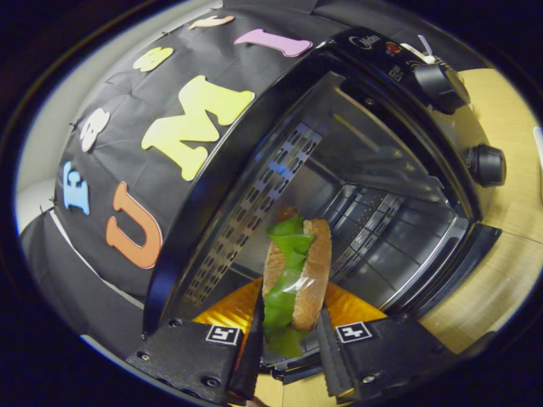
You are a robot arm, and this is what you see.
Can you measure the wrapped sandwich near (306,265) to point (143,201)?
624 millimetres
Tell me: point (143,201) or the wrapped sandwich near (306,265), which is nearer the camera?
The wrapped sandwich near (306,265)
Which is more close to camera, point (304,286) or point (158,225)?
Point (304,286)
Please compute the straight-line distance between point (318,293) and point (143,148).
691 millimetres
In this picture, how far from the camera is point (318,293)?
85 millimetres
